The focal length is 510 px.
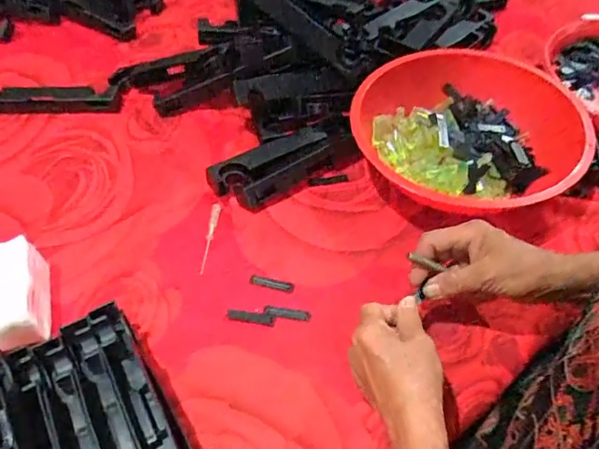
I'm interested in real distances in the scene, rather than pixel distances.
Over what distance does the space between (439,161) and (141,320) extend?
14.69 inches

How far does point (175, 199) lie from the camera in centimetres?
58.8

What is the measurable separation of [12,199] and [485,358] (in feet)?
1.790

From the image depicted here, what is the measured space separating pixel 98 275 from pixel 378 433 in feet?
1.035

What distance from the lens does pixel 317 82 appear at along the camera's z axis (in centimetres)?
63.6

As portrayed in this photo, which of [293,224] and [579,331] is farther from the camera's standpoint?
[293,224]

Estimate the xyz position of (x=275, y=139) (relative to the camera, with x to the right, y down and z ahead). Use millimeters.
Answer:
(-29, -104, 620)

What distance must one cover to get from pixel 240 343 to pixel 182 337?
55mm

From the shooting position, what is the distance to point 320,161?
0.602 metres

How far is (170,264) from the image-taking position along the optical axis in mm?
528

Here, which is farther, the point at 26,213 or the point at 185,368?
the point at 26,213

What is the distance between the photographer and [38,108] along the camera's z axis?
700mm

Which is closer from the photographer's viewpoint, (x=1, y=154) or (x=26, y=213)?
(x=26, y=213)

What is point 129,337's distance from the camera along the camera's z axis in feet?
1.465

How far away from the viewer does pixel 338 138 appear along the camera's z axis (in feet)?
2.059

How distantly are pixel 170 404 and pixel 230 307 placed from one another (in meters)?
0.102

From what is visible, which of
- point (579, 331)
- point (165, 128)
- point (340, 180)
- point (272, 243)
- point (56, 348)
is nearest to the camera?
point (579, 331)

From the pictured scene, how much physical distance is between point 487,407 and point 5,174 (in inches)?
23.73

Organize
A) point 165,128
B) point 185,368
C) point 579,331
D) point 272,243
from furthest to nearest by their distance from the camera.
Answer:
point 165,128
point 272,243
point 185,368
point 579,331

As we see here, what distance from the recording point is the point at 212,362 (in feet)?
1.483

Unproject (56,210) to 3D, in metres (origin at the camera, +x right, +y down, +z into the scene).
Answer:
(-0.281, -0.017, 0.582)

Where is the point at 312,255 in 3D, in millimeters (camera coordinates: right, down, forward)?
(13, 32, 524)

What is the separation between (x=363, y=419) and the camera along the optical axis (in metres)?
0.417
